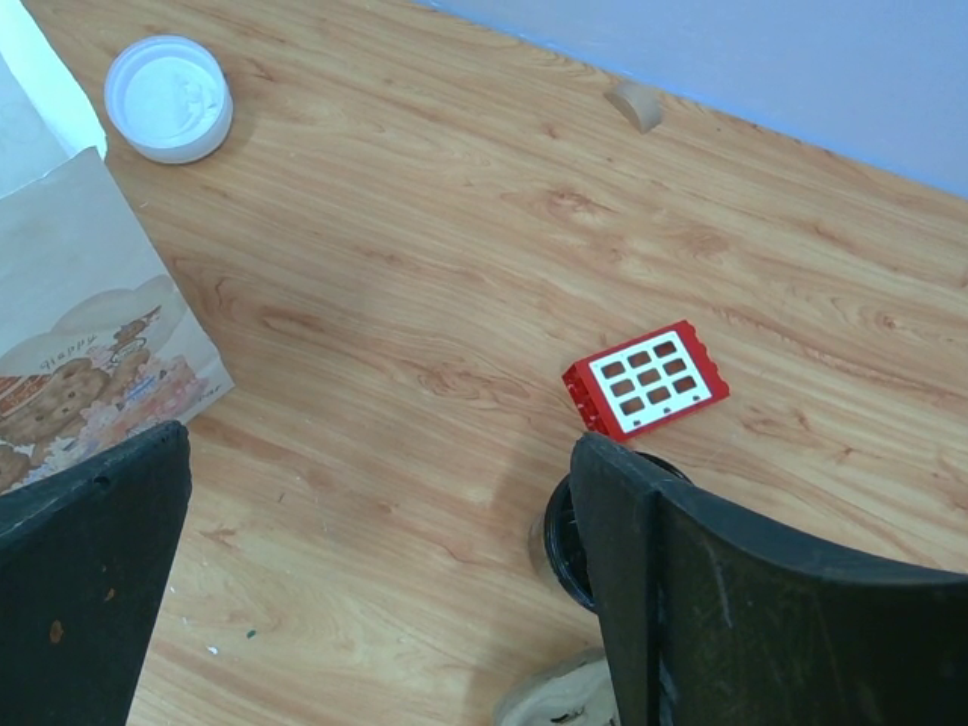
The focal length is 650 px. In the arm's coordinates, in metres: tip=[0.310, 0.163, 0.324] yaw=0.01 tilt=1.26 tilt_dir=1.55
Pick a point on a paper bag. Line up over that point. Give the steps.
Paper bag: pixel (3, 347)
Going straight down, the gripper lands at: (364, 555)
Error right in the image ~ -0.146 m
Error up in the image ~ 0.060 m
Image right, in the arm's axes = (cos(yaw), sin(yaw)) = (cos(0.01), sin(0.01)) = (1.000, 0.010)
Image up, in the arm's axes = (-sin(yaw), cos(yaw)) = (-0.010, 1.000)
Move = error right * image right + error up * image up = -0.146 * (1.000, 0.010) + 0.060 * (-0.010, 1.000) = (-0.147, 0.059) m
Goal = tip + move = (0.310, 0.163) + (-0.147, 0.059) = (0.163, 0.222) m
Length of the move = sqrt((-0.147)**2 + 0.059**2) = 0.158 m
Lined up before the move (within 0.02 m)? 0.158 >= 0.02, so no
